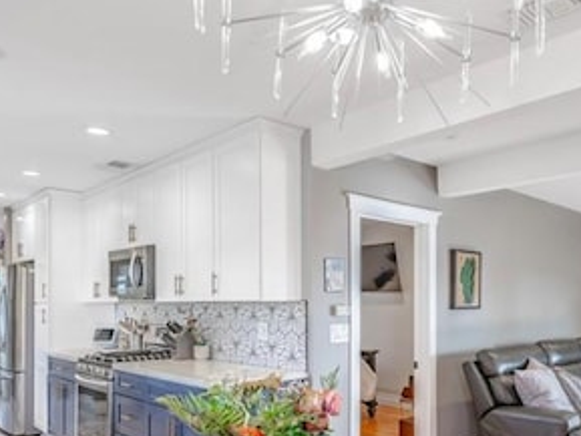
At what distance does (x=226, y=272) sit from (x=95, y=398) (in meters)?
1.54

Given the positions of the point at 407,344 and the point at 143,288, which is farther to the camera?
the point at 407,344

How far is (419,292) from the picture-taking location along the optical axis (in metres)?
4.41

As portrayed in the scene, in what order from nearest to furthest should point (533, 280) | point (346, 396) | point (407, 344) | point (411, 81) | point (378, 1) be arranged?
point (378, 1), point (411, 81), point (346, 396), point (533, 280), point (407, 344)

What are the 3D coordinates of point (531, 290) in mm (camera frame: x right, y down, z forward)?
(2576, 762, 5409)

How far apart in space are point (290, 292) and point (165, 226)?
148 cm

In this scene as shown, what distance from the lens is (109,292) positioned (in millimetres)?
5544

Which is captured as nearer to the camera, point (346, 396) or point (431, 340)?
point (346, 396)

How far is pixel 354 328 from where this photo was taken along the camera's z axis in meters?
3.83

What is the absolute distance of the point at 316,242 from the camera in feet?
12.2

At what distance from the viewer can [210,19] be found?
8.10 feet

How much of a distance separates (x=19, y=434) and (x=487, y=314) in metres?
4.79

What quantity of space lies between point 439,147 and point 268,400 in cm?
311

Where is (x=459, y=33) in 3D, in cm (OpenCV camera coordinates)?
(74, -78, 236)

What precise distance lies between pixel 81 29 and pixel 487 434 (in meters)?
3.49

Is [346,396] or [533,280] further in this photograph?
[533,280]

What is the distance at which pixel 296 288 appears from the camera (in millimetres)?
3623

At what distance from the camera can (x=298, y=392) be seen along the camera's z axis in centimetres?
129

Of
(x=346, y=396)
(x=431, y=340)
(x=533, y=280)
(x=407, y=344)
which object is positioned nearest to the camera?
(x=346, y=396)

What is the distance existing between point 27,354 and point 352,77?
4.67m

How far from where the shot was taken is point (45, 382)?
18.7 ft

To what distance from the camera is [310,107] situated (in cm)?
345

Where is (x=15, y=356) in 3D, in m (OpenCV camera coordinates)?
(-2.70, 1.45, 5.98)
